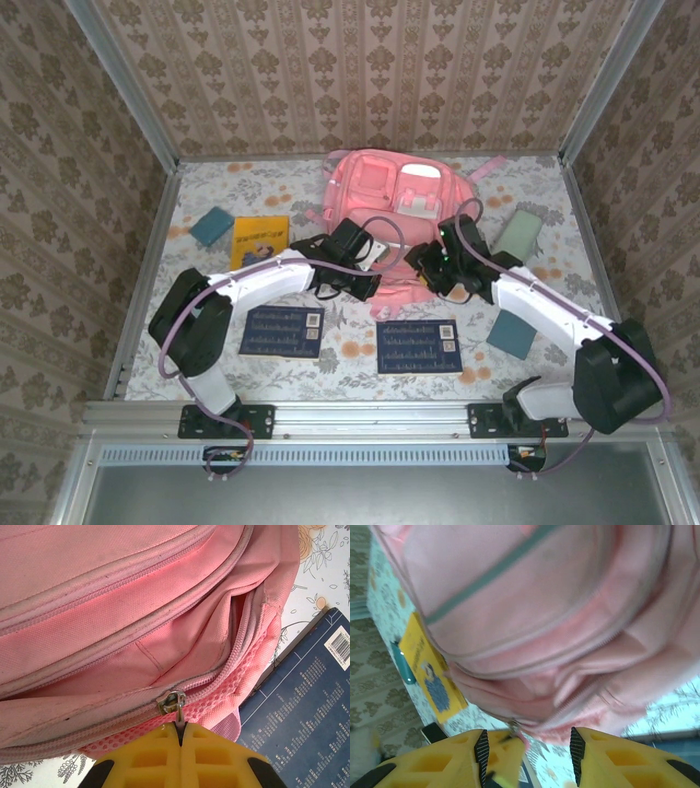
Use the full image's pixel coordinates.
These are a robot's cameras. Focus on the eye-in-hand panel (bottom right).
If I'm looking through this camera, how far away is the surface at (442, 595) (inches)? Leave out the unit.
8.5
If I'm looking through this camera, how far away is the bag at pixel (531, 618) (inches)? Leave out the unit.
6.1
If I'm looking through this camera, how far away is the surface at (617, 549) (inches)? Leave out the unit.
4.5
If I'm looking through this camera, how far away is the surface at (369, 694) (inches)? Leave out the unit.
25.6
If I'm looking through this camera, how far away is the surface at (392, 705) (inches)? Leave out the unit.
26.6
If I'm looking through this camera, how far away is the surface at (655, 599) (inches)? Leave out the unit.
4.5
